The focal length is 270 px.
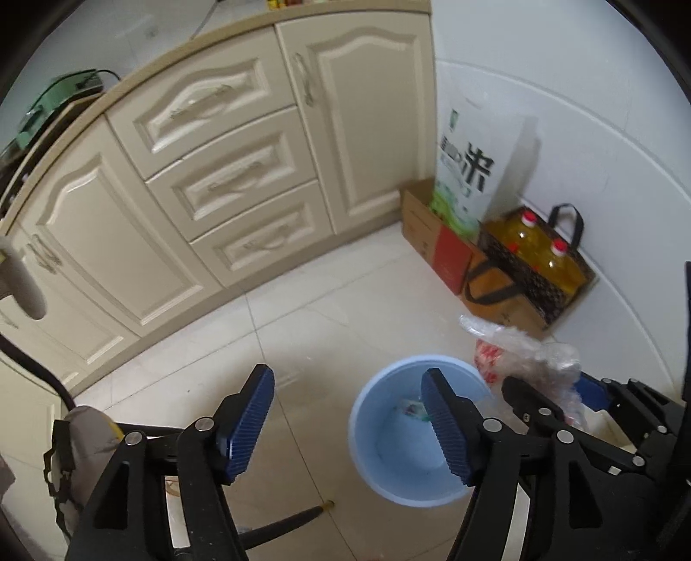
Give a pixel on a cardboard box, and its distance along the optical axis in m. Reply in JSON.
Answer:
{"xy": [427, 233], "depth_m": 0.724}

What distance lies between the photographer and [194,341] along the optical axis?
2.594 ft

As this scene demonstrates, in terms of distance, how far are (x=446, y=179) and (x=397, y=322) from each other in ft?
1.319

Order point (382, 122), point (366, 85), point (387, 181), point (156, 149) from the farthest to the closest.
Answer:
point (387, 181) → point (382, 122) → point (366, 85) → point (156, 149)

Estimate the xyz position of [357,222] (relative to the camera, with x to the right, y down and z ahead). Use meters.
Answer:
(0.047, -0.231, 0.803)

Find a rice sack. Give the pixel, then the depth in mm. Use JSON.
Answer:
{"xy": [470, 177], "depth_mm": 494}

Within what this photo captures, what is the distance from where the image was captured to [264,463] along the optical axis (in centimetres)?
55.6

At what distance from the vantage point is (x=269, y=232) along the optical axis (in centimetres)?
69.0

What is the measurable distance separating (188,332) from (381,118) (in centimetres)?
88.0

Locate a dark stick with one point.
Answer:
(285, 524)

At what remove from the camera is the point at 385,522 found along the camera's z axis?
43.5cm

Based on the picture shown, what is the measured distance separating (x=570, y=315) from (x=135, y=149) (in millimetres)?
1103

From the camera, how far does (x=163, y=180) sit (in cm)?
44.2

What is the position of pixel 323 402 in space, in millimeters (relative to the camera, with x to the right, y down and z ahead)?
(-45, 258, 631)

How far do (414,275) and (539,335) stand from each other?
0.431 metres

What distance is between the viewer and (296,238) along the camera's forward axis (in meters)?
0.746

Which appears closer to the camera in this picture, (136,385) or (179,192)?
(179,192)

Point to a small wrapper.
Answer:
[412, 408]

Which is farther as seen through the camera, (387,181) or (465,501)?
(387,181)

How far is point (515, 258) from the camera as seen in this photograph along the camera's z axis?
1.319 feet

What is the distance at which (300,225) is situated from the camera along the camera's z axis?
0.715 m

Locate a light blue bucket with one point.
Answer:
(388, 466)
